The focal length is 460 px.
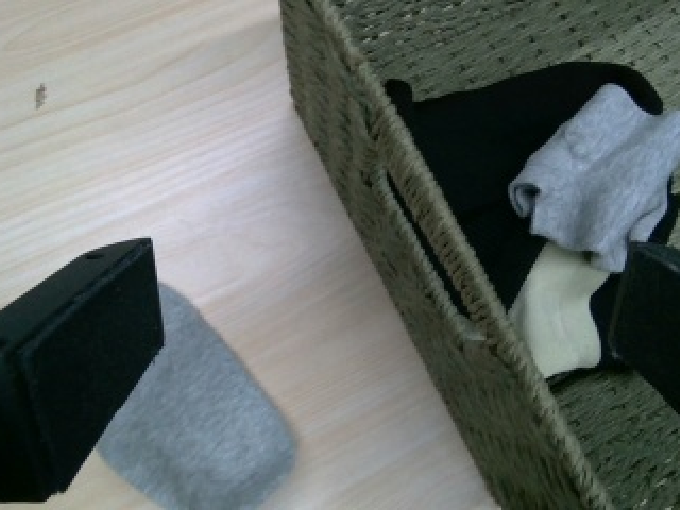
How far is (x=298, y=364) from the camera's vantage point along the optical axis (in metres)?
0.25

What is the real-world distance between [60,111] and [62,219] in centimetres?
6.7

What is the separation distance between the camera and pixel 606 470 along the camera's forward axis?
22.9 cm

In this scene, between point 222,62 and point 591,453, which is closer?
point 591,453

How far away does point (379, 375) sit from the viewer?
0.815 feet

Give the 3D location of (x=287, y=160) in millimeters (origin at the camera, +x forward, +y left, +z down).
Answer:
(273, 30, -56)

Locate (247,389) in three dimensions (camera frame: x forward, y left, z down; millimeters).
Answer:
(244, 48, 71)

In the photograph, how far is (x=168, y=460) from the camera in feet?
0.77

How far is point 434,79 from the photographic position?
0.28m

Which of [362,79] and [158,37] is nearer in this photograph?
[362,79]

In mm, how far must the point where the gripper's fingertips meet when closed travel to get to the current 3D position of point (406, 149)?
53

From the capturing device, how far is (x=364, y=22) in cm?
24.4

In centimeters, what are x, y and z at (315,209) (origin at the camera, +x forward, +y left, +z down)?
(26.7, 1.4, -2.6)

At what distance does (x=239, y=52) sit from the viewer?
28.8 centimetres

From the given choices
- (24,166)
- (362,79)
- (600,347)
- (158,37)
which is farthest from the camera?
(158,37)

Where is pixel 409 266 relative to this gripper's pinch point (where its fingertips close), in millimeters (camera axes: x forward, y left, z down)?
(91, -17, 3)

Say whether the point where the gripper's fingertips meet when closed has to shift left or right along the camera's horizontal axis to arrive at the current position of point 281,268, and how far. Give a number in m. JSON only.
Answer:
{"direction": "left", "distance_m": 0.046}

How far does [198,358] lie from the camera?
24.5 centimetres

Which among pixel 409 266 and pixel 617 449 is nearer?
pixel 409 266

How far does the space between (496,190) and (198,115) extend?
178mm

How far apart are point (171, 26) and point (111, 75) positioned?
0.157 feet

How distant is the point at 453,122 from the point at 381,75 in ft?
0.18

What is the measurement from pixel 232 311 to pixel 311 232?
6.1cm

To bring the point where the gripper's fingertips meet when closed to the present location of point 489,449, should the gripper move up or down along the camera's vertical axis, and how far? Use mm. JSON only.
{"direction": "down", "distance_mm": 86}

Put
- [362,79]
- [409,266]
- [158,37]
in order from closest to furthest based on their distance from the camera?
[362,79]
[409,266]
[158,37]

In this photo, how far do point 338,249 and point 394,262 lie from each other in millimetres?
50

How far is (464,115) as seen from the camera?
267 mm
